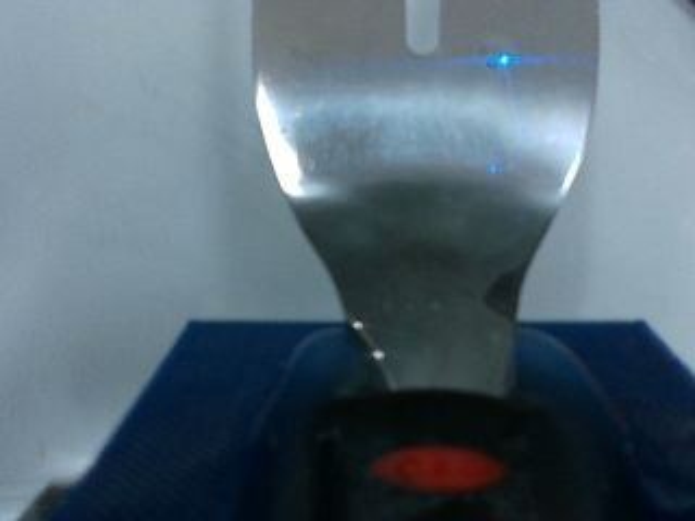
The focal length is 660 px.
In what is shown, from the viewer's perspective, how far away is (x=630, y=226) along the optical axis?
0.488ft

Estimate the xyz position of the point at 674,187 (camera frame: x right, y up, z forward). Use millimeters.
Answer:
(72, 16, 153)

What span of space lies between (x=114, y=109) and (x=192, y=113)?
0.018m

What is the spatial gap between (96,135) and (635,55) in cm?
13.2

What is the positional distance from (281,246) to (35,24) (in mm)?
87

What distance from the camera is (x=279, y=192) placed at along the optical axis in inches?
5.93

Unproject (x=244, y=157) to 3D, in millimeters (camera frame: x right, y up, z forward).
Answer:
(-26, 24, 154)

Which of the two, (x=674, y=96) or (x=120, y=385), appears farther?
(x=674, y=96)

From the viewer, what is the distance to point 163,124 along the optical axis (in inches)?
6.15

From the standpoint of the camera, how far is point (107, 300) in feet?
0.458

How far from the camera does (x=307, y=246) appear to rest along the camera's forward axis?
146 millimetres

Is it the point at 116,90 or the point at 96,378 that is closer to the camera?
the point at 96,378

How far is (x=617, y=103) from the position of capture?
0.162 meters

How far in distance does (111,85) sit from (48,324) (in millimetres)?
60

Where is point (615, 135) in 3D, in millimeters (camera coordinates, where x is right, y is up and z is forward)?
(61, 29, 158)

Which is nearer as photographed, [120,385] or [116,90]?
[120,385]

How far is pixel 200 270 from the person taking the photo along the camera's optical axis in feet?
0.468

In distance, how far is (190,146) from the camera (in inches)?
6.07

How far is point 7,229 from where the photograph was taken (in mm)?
145

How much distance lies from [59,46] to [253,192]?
0.063 meters

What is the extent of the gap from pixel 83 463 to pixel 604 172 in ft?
0.416
